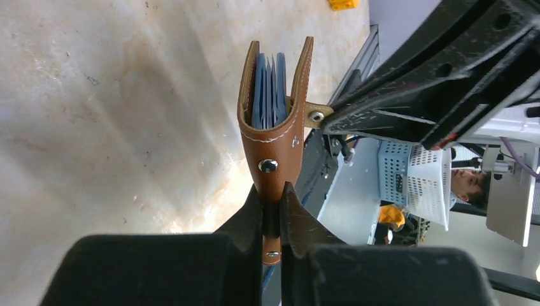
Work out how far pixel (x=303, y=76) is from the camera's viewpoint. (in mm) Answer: 115 millimeters
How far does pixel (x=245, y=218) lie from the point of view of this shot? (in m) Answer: 0.094 meters
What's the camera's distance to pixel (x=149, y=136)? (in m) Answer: 0.161 meters
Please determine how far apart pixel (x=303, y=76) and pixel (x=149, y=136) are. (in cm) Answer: 10.0 centimeters
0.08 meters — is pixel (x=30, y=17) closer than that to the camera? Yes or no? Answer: no
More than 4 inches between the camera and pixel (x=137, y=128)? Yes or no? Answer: yes
